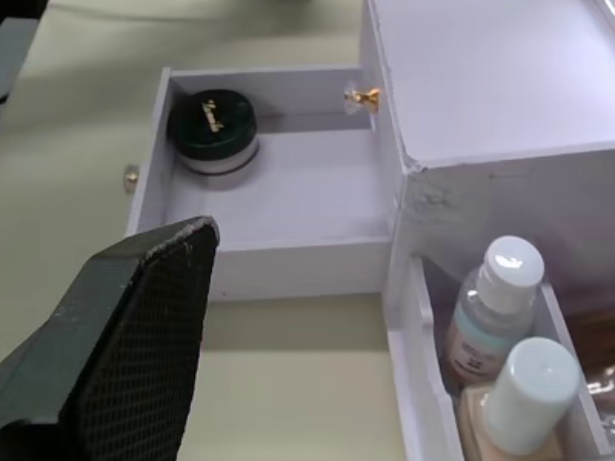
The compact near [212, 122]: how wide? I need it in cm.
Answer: Roughly 5 cm
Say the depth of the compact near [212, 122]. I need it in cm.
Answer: Roughly 37 cm
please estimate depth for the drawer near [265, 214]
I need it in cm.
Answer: Roughly 37 cm
